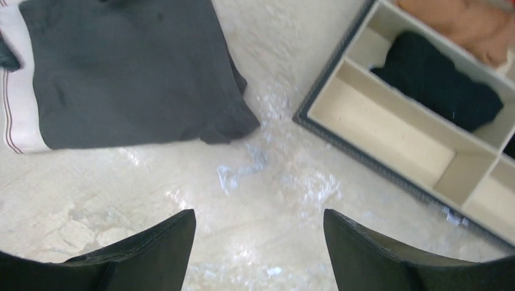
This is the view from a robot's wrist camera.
Compared with the jaws, the grey cloth at <140, 83> is off to the left.
In the gripper's forward direction, the gap from the tips to the grey cloth at <140, 83> measures 6.5 inches.
